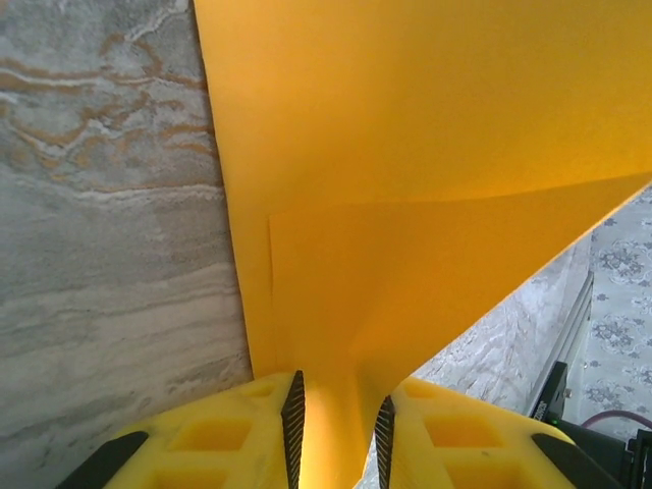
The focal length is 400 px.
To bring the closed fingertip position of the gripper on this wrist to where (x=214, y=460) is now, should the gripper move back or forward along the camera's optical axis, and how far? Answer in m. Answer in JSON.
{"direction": "back", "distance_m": 0.036}

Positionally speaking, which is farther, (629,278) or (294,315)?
(629,278)

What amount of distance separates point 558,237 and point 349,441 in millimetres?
76

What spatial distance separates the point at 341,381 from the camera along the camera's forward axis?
0.104m

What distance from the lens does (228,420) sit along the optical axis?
7.0 centimetres

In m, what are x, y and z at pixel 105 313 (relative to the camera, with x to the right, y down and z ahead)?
(-0.037, 0.011, 0.065)

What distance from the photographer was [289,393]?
7.8cm

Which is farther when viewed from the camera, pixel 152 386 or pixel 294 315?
pixel 294 315

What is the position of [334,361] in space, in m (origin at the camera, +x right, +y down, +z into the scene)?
(0.001, 0.030, 0.102)

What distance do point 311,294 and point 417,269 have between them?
2.5cm

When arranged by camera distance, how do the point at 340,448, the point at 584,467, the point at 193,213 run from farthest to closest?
the point at 340,448 > the point at 193,213 > the point at 584,467

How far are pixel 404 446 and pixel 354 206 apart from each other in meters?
0.053

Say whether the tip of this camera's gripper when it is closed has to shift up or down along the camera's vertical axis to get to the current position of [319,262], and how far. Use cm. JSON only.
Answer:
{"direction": "up", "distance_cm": 3.1}

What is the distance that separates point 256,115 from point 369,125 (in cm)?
2.6

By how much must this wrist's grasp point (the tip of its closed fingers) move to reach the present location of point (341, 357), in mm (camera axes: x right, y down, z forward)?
(1, -7, 9)

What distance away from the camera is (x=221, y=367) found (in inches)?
3.35

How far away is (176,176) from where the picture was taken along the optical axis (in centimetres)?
7.2

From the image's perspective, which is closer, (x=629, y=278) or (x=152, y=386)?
(x=152, y=386)

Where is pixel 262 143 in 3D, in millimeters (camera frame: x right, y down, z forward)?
(-14, -21, 82)

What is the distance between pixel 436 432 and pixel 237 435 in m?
0.035

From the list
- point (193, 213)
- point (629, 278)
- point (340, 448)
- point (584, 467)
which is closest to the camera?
point (584, 467)

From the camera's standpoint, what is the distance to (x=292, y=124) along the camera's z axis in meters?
0.085

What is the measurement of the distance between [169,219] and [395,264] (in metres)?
0.049

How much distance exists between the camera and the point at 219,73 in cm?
7.5

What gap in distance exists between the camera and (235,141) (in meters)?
0.079

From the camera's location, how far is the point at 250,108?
8.0cm

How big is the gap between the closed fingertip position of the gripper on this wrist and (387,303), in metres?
0.025
